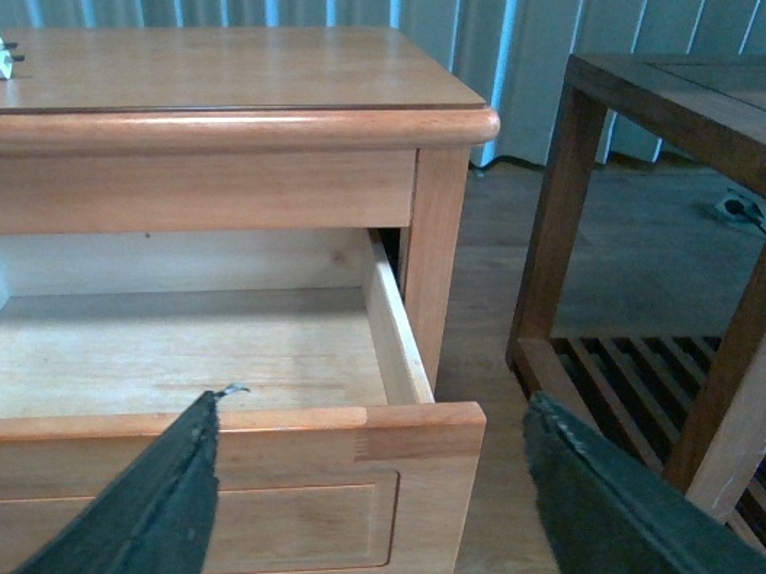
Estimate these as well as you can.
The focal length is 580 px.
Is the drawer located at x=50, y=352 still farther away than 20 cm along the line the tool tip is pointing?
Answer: Yes.
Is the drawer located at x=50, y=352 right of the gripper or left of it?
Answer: Left.
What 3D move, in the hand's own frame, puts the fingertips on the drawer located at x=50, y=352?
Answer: Left: 22.7 cm, down: 22.2 cm, forward: 30.3 cm.
